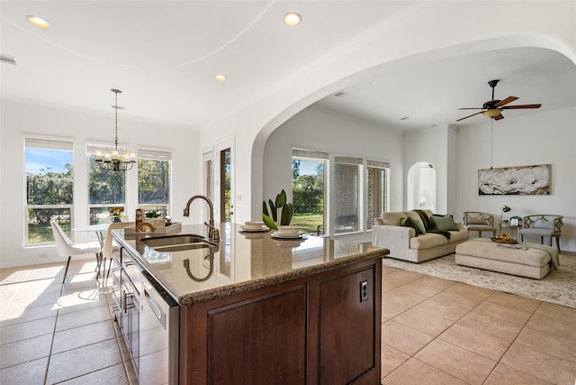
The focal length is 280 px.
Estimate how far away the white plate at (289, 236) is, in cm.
201.5
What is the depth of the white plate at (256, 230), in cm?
242.8
